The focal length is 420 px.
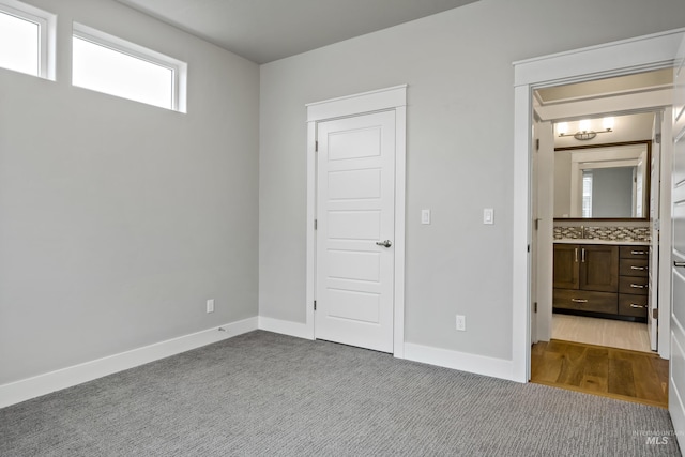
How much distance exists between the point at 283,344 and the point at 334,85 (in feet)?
7.80

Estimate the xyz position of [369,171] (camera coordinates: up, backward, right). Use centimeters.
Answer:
(49, -364, 23)

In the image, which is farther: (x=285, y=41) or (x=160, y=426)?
(x=285, y=41)

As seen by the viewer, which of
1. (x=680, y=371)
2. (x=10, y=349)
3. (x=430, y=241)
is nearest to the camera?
(x=680, y=371)

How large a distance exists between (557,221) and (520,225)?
3141 mm

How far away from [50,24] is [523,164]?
326cm

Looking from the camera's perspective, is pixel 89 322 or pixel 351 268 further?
pixel 351 268

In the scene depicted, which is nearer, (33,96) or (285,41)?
(33,96)

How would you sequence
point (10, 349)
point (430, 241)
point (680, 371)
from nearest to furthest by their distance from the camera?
point (680, 371), point (10, 349), point (430, 241)

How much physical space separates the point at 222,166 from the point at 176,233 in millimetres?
792

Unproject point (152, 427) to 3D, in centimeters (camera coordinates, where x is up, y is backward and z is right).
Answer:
(-106, -225, -101)

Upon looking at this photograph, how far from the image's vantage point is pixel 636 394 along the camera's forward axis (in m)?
2.75

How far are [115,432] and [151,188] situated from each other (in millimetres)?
1820

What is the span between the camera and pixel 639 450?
206cm

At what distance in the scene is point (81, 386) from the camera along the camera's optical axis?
2809 mm

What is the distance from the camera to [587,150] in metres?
5.38

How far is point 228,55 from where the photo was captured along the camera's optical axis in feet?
13.1

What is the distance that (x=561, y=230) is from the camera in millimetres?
5594

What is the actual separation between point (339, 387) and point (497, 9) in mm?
2845

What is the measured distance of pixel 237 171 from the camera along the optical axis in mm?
4102

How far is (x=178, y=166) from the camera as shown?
11.6ft

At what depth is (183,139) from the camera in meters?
3.59

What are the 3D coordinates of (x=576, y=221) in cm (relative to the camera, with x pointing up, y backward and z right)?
(10, -548, 302)
